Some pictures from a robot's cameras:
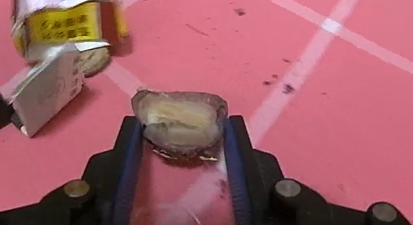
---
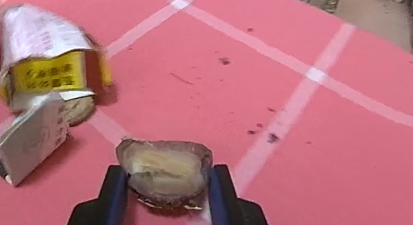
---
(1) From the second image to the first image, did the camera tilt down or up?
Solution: down
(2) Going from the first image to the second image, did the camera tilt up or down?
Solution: up
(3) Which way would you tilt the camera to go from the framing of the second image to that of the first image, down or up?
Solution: down
